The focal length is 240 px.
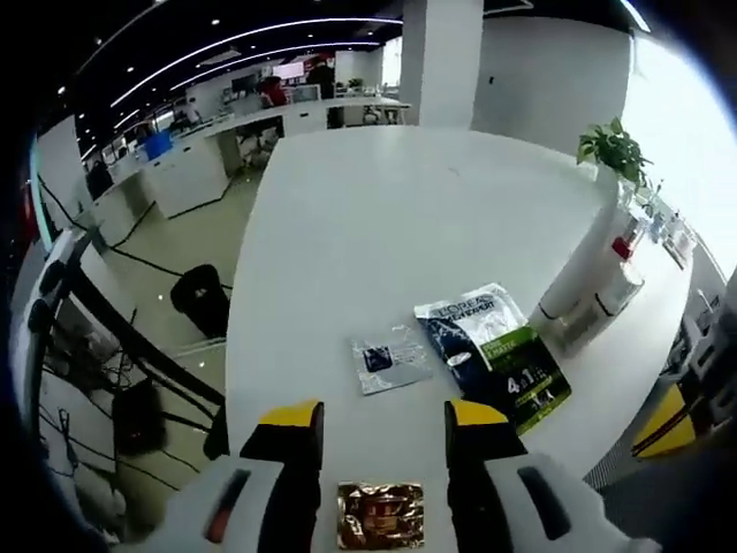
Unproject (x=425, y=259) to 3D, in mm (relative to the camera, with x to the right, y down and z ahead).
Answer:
(56, -39, 297)

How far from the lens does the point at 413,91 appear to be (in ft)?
6.513

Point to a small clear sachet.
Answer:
(387, 360)

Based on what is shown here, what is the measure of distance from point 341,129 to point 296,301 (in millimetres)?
869

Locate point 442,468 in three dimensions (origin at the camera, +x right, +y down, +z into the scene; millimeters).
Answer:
(49, 138, 148)

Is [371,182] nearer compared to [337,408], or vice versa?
[337,408]

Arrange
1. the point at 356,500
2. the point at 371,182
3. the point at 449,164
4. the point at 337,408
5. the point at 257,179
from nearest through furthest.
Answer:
the point at 356,500, the point at 337,408, the point at 371,182, the point at 449,164, the point at 257,179

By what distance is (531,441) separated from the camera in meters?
0.153

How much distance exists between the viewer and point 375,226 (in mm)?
344

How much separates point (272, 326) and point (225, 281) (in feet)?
4.402

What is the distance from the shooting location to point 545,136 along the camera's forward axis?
5.989 ft

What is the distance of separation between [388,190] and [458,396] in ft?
1.201

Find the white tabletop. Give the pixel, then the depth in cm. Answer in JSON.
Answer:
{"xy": [380, 219], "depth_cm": 35.6}

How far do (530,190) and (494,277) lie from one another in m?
0.384

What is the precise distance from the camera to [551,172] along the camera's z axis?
0.642m

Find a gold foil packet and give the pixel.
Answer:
[379,514]

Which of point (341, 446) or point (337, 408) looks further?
point (337, 408)

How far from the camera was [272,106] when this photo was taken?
100.37 inches

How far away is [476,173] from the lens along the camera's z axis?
0.514m

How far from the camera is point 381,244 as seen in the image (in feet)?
1.036

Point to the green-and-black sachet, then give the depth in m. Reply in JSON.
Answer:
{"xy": [493, 355], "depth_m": 0.209}
